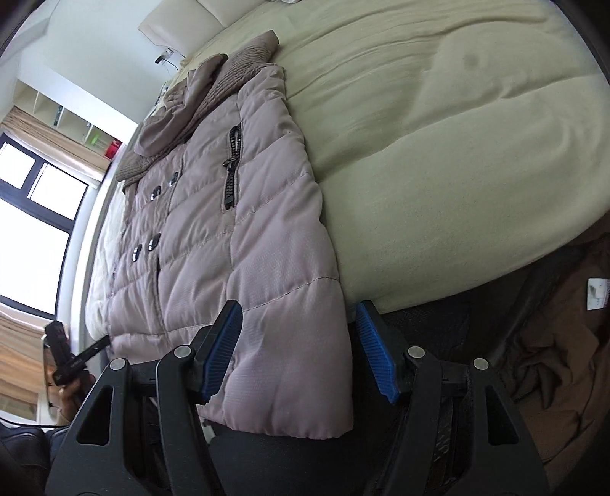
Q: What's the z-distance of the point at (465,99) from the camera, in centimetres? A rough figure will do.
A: 13 cm
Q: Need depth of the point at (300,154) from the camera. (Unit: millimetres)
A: 186 mm
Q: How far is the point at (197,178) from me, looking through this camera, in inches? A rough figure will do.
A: 10 in
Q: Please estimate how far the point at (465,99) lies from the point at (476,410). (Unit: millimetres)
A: 211 mm
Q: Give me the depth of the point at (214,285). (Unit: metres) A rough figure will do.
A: 0.18 m
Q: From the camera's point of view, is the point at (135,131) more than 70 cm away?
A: Yes
